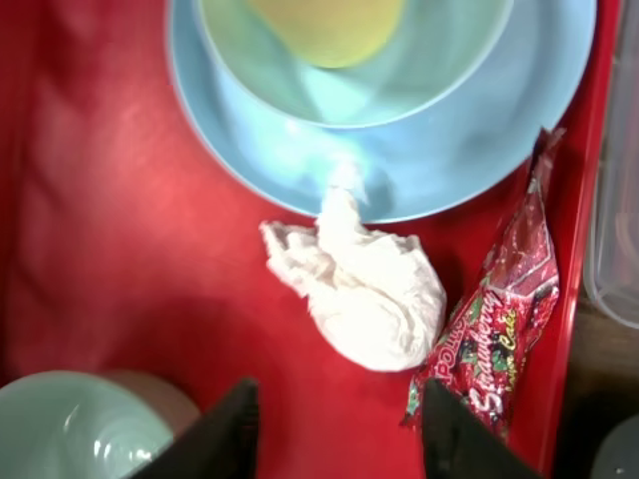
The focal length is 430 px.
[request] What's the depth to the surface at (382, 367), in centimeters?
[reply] About 17.4 centimeters.
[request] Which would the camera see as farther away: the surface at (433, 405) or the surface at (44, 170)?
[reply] The surface at (44, 170).
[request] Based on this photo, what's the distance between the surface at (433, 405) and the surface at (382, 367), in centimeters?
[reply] About 9.7 centimeters.
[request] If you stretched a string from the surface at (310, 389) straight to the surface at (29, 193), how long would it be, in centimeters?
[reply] About 18.3 centimeters.
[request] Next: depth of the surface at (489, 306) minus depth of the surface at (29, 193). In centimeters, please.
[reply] About -6.3 centimeters.
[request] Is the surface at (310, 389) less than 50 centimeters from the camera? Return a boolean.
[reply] True
